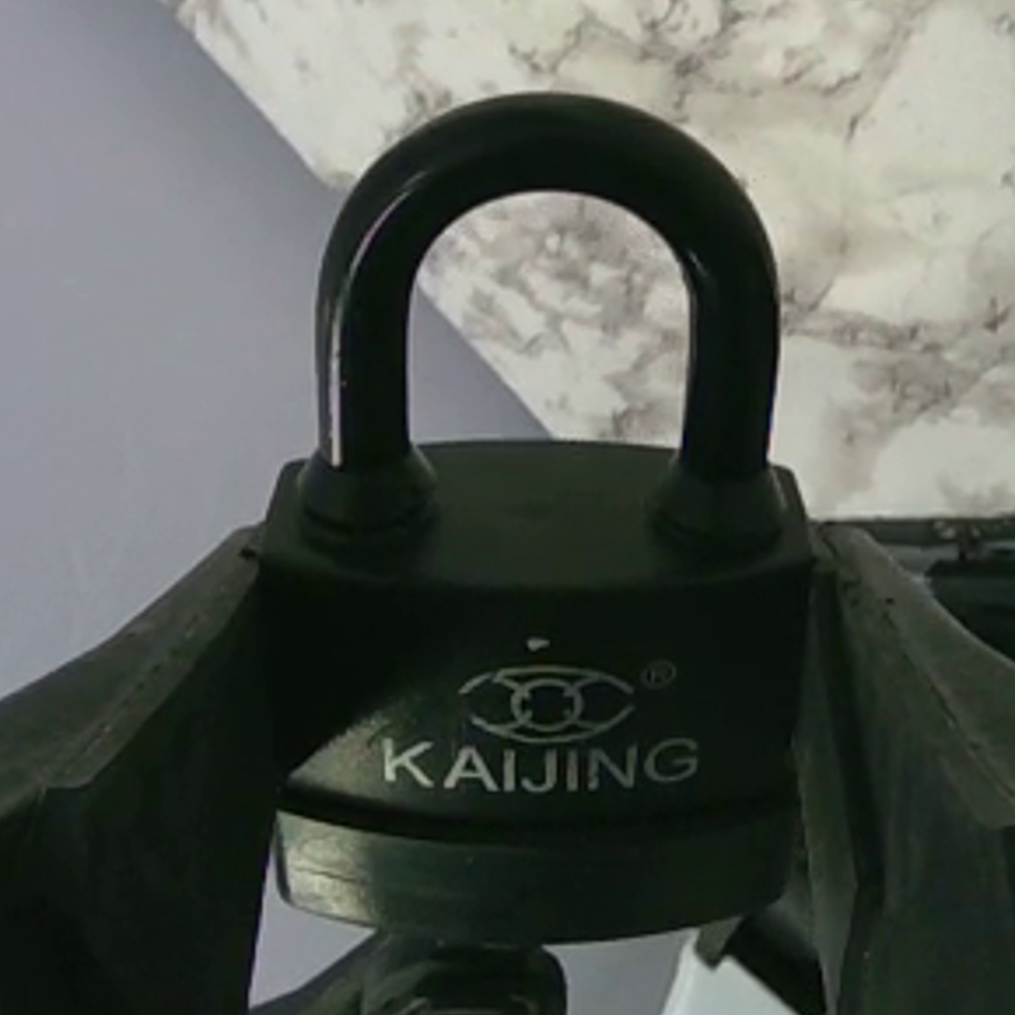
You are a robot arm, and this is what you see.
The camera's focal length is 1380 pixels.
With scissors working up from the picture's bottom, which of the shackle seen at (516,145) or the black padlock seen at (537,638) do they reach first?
The black padlock.
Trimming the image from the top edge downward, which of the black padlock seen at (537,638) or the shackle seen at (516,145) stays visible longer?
The black padlock.
